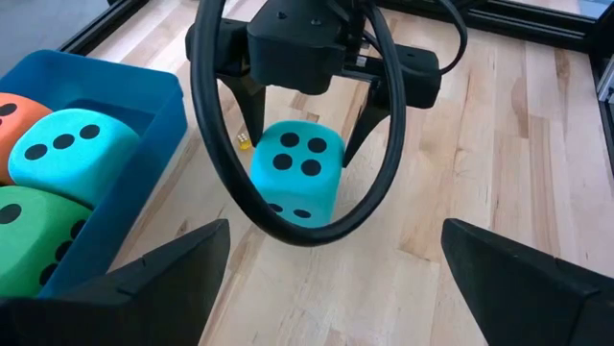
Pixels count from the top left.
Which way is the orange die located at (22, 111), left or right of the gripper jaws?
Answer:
Left
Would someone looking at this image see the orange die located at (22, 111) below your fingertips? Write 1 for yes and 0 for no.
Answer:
0
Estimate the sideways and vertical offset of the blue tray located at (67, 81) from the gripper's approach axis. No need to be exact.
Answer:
Left: 314 millimetres / up: 35 millimetres
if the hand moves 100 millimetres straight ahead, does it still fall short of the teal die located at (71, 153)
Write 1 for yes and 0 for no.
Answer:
1
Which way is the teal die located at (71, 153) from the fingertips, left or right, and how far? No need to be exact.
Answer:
Left: 217 millimetres
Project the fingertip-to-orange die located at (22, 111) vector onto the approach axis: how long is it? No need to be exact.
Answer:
195 millimetres
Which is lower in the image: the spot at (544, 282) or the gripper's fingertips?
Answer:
The spot at (544, 282)
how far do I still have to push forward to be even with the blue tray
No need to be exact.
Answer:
303 millimetres
